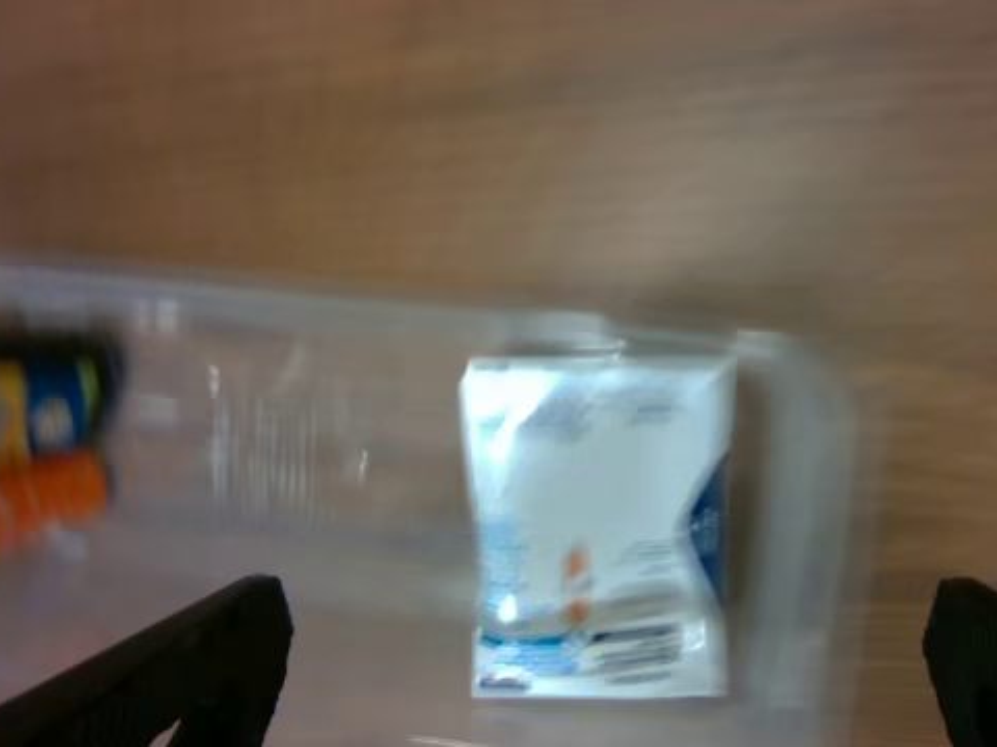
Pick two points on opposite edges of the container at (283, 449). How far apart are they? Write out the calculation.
True size ≈ 30.1 cm
Edge pixels: (115, 502), (865, 549)
Apparent size = √((865 − 115)² + (549 − 502)²) = 751 px
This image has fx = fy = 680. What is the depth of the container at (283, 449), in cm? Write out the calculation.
Depth = focal length × true size / apparent size = 680 × 30.1 / 751 = 27.3 cm
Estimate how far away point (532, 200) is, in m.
0.25
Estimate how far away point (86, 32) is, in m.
0.26
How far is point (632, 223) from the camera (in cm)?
24.5
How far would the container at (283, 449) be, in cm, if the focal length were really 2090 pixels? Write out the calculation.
Depth = focal length × true size / apparent size = 2090 × 30.1 / 751 = 83.8 cm
